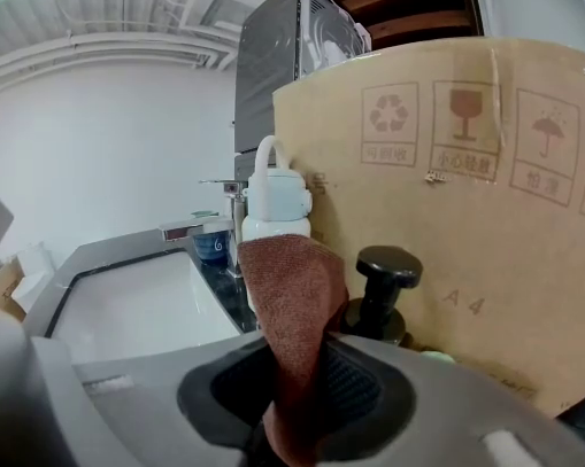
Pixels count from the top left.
Distance from camera to the point at (405, 172): does it exceed 7 cm?

yes

Assess if the point at (222, 117) is at a larger distance from the camera than the soap dispenser at (383, 283).

yes

Checking: how far is the brown cloth at (290, 302) from my camera right now? Tell me briefly.

Depth: 8.6 cm.

From where the camera stands, is the point at (281, 157) or the point at (147, 218) closer? Tell me briefly.

The point at (281, 157) is closer.

